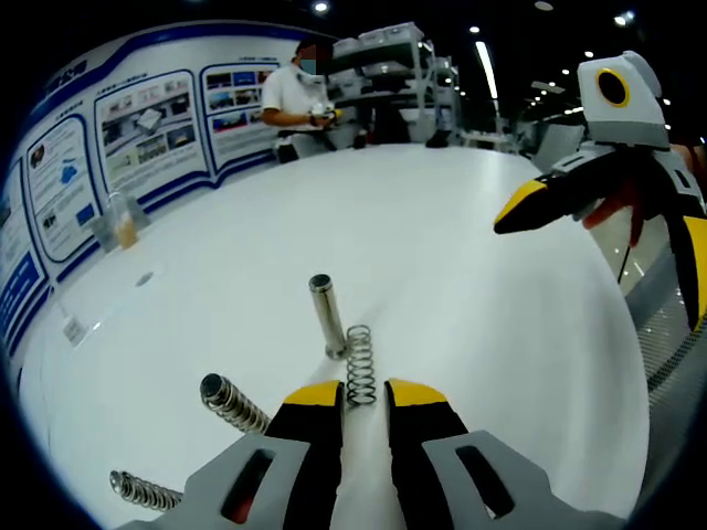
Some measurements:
Would you say the surface at x=320, y=351 is behind the pin @ x=325, y=314, depth-wise, from the camera's view?
=> Yes
Depth to the surface at x=510, y=308, please. (in cm)
=> 15.6 centimeters
farther from camera: the surface at x=466, y=414 than the spring @ x=360, y=367?
=> No
So which is further, the surface at x=225, y=236 or the surface at x=377, y=288?
=> The surface at x=225, y=236
Estimate the distance from the camera to the surface at x=373, y=190. (in cm)
=> 44.8 centimeters
